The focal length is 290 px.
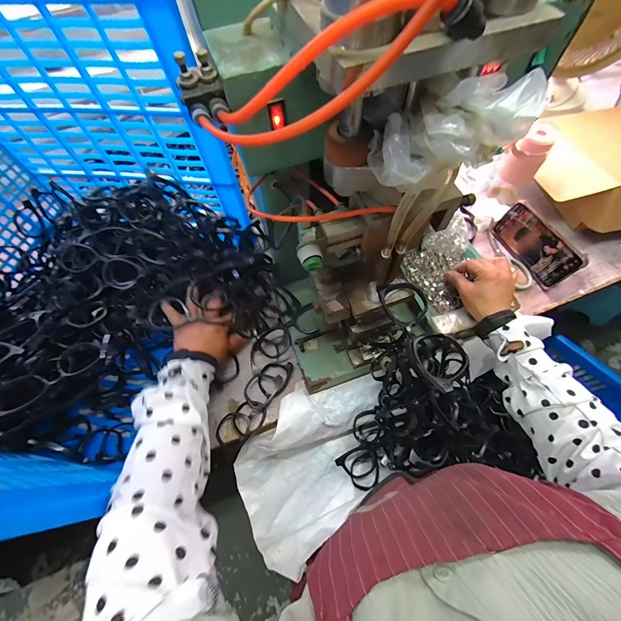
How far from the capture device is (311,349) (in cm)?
47.6

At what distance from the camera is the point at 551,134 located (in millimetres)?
549

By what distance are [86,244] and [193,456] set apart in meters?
0.379

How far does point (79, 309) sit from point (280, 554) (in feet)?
1.552

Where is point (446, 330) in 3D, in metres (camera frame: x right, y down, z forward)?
(0.208, 0.031, 0.452)

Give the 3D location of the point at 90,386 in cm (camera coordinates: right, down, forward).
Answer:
(-33.9, 11.7, 45.4)

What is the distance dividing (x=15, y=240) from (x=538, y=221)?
3.098ft

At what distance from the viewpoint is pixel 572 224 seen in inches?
24.54

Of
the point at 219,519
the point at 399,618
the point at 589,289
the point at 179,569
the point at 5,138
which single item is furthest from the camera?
the point at 219,519

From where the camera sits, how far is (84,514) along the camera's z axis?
26.9 centimetres

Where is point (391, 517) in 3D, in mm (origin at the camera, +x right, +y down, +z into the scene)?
(73, 186, 265)

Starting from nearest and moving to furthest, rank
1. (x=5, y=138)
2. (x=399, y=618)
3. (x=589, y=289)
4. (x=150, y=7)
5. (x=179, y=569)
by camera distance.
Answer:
(x=399, y=618) < (x=179, y=569) < (x=150, y=7) < (x=5, y=138) < (x=589, y=289)

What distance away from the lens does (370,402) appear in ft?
1.543

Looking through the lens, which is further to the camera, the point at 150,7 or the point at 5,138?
the point at 5,138

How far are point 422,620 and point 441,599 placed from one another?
1.8 centimetres

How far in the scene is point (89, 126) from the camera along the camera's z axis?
17.20 inches

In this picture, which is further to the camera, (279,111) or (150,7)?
(150,7)

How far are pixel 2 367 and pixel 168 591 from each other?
381mm

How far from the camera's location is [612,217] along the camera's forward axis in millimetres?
572

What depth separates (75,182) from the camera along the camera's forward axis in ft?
1.787

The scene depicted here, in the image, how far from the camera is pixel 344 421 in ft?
1.536

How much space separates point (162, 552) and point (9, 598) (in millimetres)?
1351

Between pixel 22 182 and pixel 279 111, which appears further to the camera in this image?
pixel 22 182
